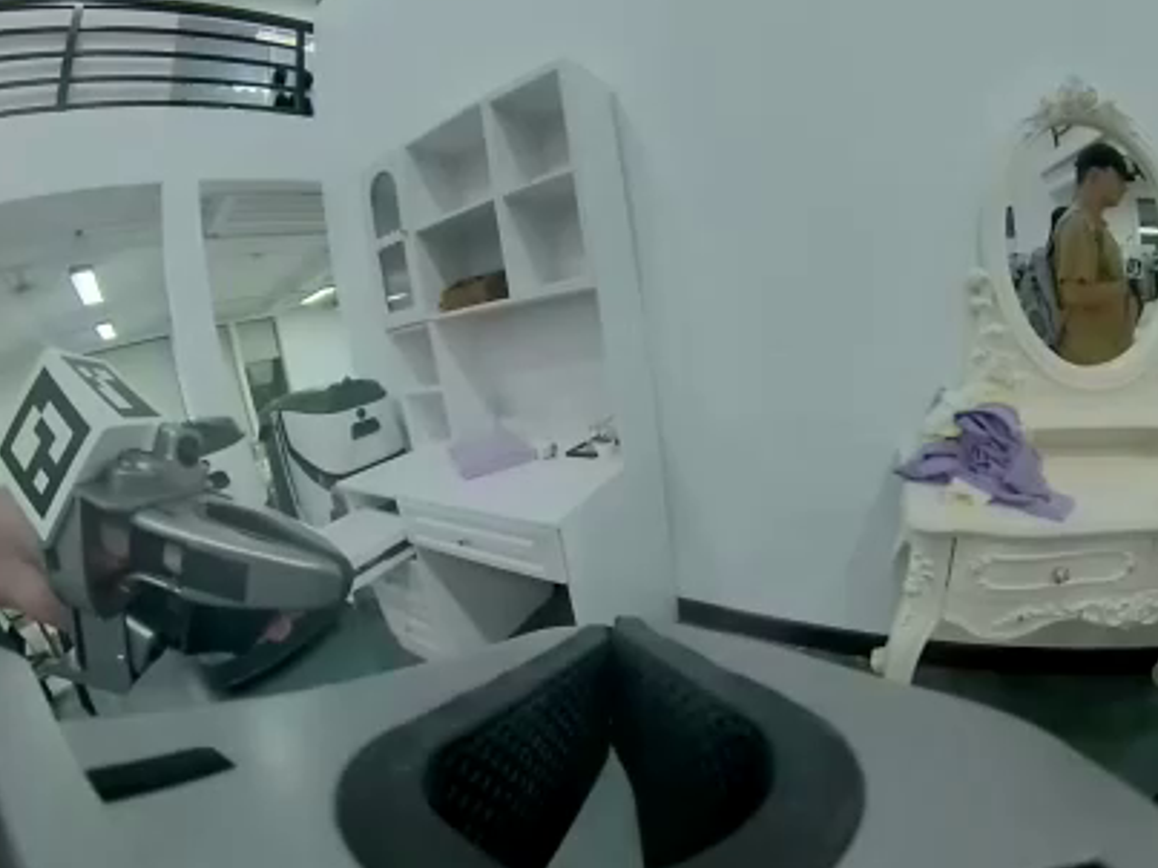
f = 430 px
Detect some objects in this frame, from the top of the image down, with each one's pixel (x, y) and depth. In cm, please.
- white desk with shelves: [501, 234]; 123.6 cm
- brown basket: [464, 294]; 140.4 cm
- purple cloth: [989, 449]; 68.3 cm
- purple cloth: [478, 455]; 134.8 cm

